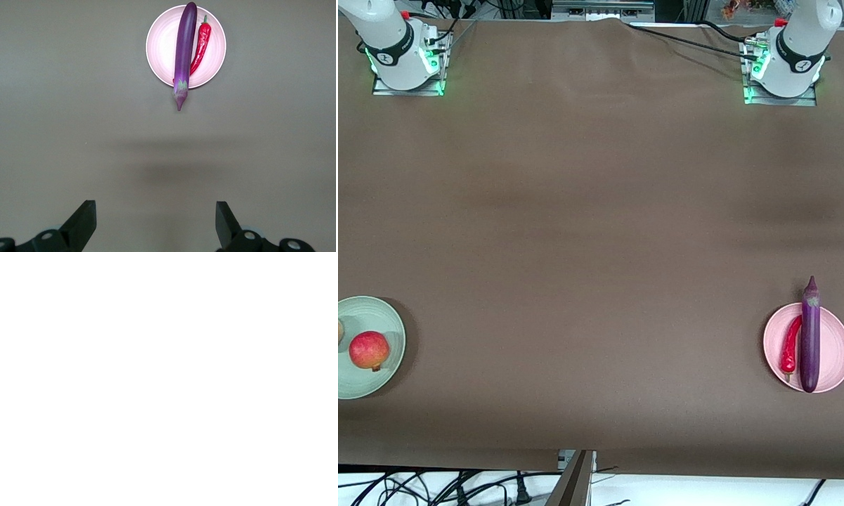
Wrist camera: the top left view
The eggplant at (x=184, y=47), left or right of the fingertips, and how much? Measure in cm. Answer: 4.2 cm right.
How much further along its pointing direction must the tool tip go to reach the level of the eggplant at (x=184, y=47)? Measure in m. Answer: Roughly 0.319 m.
